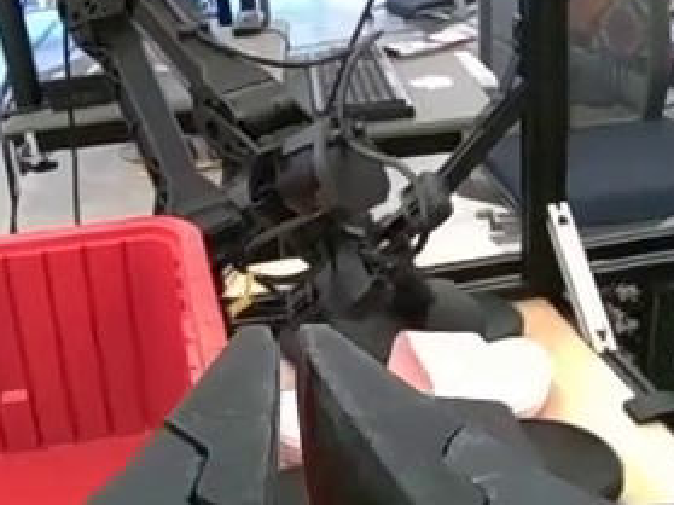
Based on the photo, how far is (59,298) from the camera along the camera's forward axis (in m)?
0.622

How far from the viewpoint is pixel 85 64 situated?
4.126ft

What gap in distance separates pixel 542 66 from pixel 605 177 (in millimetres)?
1232

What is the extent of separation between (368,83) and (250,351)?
4.290 ft

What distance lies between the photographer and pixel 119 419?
0.687m

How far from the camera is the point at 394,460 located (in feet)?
0.234

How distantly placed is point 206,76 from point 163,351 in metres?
0.236

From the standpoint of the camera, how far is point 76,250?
1.997 feet

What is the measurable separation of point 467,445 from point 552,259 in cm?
81.4

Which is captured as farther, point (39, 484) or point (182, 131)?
point (182, 131)

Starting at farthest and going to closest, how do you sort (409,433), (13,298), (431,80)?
(431,80) → (13,298) → (409,433)

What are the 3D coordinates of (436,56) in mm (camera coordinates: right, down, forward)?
(186, -382, 1554)

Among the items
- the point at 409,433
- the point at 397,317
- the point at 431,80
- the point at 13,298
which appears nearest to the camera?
the point at 409,433

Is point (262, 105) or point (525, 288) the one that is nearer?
point (262, 105)

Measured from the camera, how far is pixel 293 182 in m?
0.604

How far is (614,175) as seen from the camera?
6.326 ft

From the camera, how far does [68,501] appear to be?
626mm

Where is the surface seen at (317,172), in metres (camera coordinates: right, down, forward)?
(-0.016, -0.060, 0.585)

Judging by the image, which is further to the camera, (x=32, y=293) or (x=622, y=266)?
(x=622, y=266)

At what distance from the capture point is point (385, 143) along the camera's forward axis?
1.234 metres

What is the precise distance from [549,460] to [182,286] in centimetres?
29.3

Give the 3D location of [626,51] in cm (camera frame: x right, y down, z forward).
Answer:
(77.3, -54.8, 224.3)

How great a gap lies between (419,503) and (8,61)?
131.5 cm
